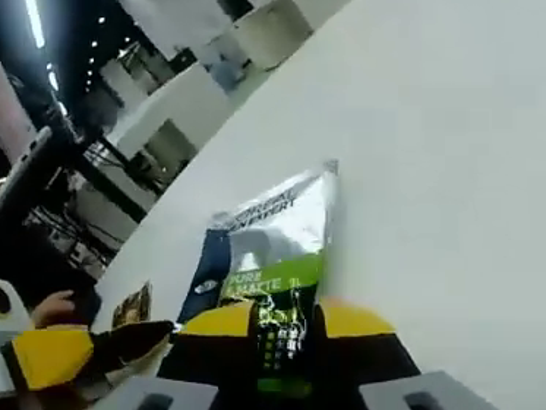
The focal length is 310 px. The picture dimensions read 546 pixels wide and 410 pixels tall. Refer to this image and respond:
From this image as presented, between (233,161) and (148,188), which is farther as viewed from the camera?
(148,188)

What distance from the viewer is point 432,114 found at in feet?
0.559

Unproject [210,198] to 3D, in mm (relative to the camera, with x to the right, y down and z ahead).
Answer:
(-60, -6, 292)

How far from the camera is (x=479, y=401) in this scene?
0.162ft

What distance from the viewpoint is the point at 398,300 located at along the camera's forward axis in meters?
0.115

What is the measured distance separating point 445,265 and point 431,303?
17 mm

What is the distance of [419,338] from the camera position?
0.099 metres

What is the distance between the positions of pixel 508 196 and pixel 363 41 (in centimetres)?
29.1

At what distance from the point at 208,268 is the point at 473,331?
15.3 cm

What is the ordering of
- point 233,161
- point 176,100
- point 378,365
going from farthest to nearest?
point 176,100 → point 233,161 → point 378,365

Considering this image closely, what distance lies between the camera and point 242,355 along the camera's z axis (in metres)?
0.085

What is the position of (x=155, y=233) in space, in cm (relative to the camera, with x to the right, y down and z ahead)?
(-12.9, 3.3, 32.4)

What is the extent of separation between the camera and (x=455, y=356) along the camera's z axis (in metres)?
0.085

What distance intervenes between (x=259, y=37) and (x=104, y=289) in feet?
10.898

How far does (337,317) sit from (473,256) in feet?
0.195

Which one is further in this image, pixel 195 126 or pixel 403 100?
pixel 195 126

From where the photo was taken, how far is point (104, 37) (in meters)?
4.174

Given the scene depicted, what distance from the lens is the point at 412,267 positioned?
4.77 inches

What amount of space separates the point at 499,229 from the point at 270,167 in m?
0.187

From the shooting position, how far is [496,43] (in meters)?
0.166

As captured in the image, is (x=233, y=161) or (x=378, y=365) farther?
(x=233, y=161)

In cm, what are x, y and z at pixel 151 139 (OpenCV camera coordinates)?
(-74.8, -38.4, 176.4)

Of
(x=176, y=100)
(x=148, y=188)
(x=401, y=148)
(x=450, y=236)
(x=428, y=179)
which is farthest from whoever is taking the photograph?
(x=176, y=100)
